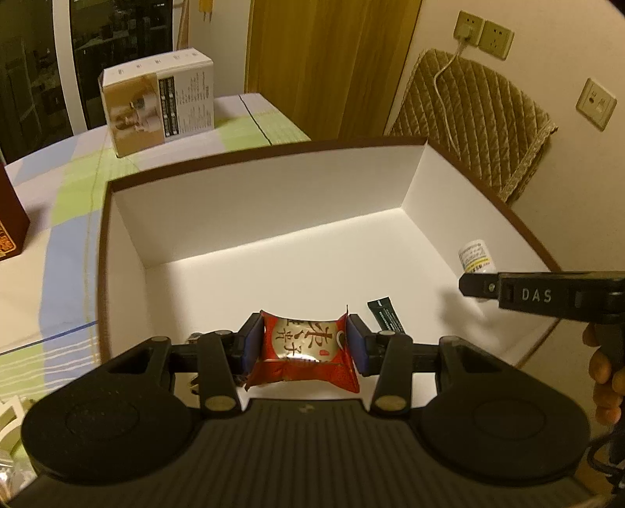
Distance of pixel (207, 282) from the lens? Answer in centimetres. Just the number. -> 28.6
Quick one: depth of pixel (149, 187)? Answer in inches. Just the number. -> 8.7
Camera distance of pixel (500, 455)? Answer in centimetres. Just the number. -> 3.6
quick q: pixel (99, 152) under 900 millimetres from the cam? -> yes
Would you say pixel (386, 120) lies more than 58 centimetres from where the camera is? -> yes
